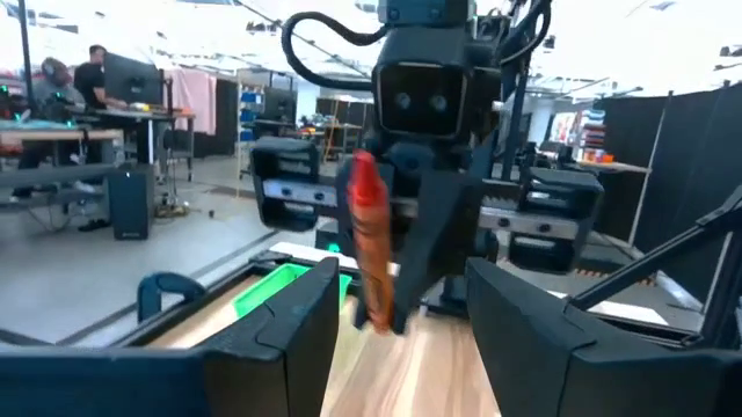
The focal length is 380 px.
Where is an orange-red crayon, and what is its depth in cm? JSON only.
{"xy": [370, 236], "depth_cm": 10.5}
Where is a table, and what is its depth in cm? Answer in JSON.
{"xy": [399, 377], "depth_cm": 44.2}
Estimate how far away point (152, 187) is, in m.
3.26
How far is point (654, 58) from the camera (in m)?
4.17
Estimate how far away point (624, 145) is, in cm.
373.8
